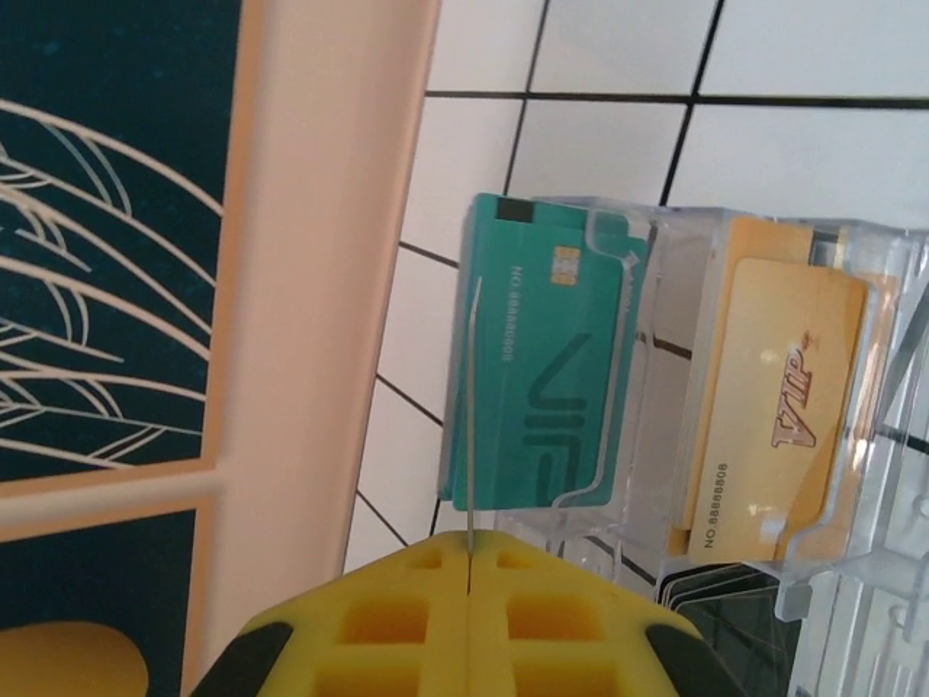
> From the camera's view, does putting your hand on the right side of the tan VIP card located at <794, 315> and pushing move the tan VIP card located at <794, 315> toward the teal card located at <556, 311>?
yes
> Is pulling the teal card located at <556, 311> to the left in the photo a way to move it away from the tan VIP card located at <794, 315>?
yes
